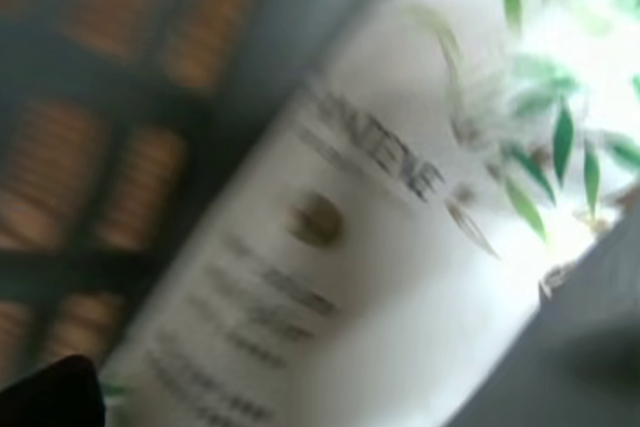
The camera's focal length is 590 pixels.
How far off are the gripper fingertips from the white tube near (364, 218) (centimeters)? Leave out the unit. 3.2
